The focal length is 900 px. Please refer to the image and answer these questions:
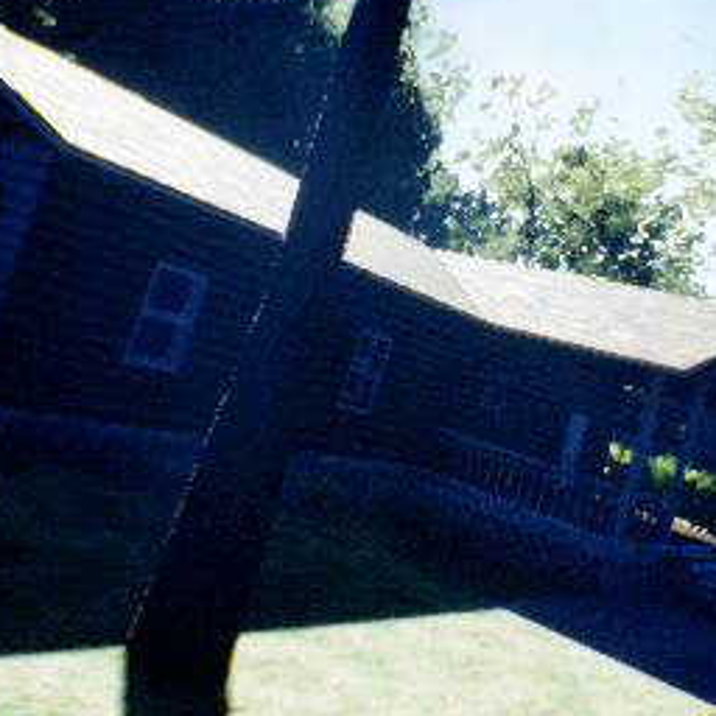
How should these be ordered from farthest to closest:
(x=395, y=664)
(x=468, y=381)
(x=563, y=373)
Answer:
(x=563, y=373)
(x=468, y=381)
(x=395, y=664)

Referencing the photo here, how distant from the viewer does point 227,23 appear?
4794cm

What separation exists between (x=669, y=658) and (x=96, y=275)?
10.2 meters

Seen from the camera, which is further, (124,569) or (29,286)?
(29,286)

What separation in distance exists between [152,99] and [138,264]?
4652 centimetres

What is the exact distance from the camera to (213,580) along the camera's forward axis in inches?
326

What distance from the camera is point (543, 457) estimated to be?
80.6 ft

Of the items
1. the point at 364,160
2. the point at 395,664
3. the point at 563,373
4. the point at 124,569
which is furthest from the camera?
the point at 563,373

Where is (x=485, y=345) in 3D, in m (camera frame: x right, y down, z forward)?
(3.08, -0.37, 21.06)

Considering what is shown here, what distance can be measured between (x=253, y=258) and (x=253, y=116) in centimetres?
3498

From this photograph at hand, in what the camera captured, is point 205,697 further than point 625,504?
No

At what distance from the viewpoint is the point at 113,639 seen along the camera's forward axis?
878 cm

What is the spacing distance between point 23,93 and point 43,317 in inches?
117

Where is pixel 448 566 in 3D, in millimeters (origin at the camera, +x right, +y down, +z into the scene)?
(1669, 3543, 16085)

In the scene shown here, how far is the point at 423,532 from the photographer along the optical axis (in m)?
18.7

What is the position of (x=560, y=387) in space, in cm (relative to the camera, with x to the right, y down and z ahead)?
(566, 73, 2443)

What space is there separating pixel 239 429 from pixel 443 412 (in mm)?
12452

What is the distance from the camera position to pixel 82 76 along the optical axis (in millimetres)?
16733

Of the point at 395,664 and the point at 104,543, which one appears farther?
the point at 104,543

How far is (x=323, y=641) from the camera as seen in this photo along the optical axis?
33.7ft

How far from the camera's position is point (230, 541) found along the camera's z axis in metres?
8.30

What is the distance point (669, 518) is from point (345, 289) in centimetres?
836

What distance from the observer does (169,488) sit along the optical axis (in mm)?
15096
